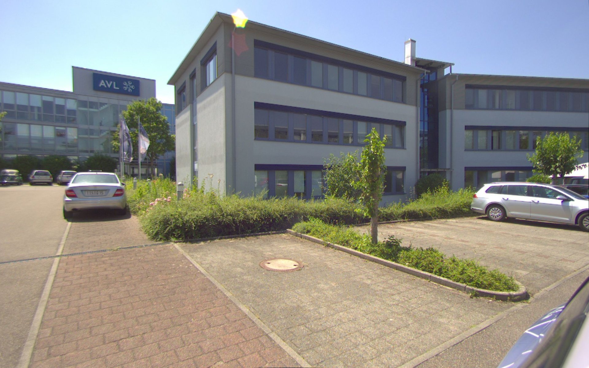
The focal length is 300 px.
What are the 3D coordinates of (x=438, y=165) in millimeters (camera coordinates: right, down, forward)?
(12169, -1207, 25046)

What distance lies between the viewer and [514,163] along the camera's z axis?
81.3 feet

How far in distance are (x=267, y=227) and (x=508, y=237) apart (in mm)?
6451

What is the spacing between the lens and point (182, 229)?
6587 millimetres

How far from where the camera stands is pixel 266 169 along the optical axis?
16684 millimetres

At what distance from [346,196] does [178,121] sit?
20.0 metres

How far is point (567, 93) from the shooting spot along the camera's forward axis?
25550mm

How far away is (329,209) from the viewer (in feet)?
30.1

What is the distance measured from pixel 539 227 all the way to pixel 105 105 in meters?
48.1

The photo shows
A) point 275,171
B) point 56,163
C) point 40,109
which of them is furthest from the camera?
point 40,109

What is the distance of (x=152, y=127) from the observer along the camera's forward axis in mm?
36020

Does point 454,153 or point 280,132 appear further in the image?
point 454,153

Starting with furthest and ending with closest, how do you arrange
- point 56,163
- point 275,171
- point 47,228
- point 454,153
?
point 56,163
point 454,153
point 275,171
point 47,228

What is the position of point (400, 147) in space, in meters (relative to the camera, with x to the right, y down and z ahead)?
(7.96, -2.33, 22.00)

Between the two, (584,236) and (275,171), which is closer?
(584,236)

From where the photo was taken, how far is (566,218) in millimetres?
9931

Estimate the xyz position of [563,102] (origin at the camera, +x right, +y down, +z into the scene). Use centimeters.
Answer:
(2278, -626, 2544)

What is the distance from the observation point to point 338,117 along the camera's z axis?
63.6 ft

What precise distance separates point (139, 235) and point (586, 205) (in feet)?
42.6

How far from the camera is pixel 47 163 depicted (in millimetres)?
35064

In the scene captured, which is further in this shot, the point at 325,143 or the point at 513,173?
the point at 513,173

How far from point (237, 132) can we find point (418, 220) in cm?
949

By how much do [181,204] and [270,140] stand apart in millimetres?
9503
